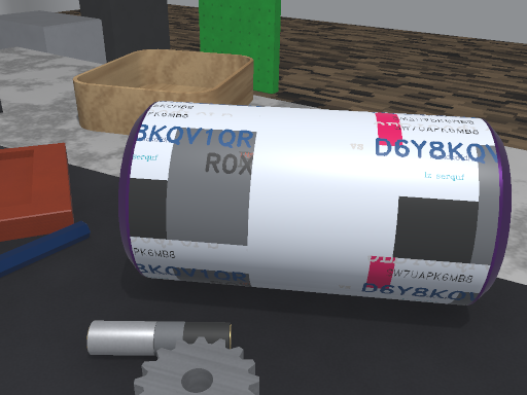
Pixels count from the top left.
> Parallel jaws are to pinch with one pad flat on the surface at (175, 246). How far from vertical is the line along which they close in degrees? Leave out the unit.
84
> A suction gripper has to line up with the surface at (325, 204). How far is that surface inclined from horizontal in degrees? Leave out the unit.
66
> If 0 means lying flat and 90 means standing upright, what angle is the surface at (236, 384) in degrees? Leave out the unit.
0
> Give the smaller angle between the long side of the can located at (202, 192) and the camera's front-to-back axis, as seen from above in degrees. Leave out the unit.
84
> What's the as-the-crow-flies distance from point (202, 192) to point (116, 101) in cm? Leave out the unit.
19.8
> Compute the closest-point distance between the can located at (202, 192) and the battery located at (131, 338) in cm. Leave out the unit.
1.5
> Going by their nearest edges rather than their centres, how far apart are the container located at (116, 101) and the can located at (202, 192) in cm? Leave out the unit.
10.5
